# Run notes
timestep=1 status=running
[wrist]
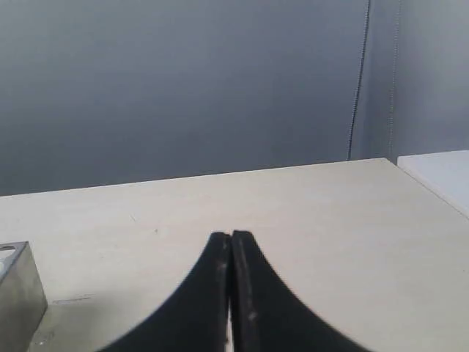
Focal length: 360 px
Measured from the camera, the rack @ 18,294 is 34.6 cm away.
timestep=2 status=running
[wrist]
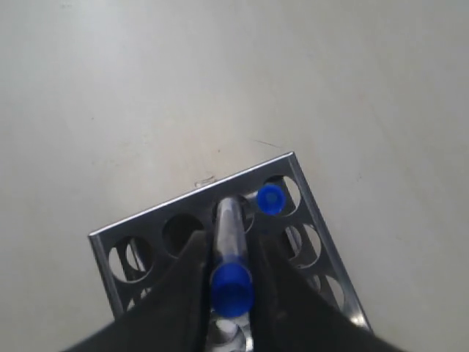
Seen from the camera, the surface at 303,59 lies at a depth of 29.0 cm.
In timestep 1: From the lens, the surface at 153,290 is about 42.1 cm away.
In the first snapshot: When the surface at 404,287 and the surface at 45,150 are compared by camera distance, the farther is the surface at 45,150.
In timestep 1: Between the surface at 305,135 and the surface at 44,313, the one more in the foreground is the surface at 44,313.
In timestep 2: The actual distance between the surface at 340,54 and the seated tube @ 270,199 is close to 19.4 cm.
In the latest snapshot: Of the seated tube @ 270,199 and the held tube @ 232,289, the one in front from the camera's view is the held tube.
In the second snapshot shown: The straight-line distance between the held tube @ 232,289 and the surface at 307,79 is 22.5 cm.
